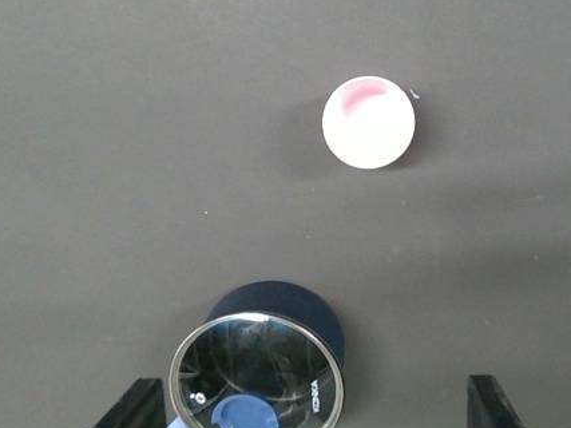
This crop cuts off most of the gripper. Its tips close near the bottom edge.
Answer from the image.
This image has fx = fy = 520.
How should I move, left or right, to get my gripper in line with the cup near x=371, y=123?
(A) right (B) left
A
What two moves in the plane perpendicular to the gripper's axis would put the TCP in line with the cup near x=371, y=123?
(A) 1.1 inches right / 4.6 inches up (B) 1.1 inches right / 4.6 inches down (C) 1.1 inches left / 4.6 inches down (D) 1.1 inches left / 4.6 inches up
A
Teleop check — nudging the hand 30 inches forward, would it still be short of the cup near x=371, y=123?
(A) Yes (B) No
B
